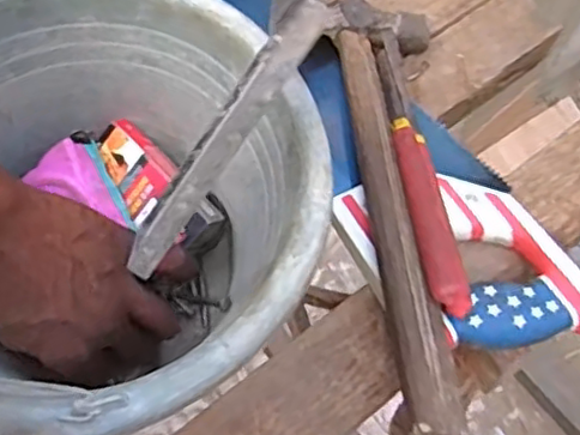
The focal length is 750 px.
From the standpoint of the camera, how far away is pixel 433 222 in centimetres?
45.9

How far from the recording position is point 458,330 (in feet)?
1.497

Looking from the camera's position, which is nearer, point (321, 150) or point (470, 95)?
point (321, 150)

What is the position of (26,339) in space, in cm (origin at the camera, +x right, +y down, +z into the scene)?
(-13.3, 6.1, 37.4)

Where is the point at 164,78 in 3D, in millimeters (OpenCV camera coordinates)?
(-75, -84, 439)

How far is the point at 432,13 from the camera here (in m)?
0.607

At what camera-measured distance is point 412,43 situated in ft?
1.853

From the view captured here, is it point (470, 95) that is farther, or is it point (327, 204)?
point (470, 95)

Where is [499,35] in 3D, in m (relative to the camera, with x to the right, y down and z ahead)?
(0.165, -0.145, 0.597)

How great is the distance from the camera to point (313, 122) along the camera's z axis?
14.55 inches

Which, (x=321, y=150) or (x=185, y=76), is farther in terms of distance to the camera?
(x=185, y=76)

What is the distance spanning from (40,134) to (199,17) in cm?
14.0

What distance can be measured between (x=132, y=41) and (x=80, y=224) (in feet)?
0.376

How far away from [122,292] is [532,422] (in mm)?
1814

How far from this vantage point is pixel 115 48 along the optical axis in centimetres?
42.7

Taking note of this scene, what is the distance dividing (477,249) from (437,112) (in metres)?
0.114

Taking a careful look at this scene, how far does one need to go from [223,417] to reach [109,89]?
0.210 metres

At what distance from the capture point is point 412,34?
562mm

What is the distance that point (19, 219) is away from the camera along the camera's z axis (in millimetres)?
352

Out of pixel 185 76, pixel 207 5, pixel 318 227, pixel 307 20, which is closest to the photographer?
pixel 307 20

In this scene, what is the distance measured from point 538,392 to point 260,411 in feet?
5.400

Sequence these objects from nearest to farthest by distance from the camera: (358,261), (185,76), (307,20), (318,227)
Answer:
(307,20) → (318,227) → (185,76) → (358,261)

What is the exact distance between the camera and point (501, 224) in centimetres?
49.6
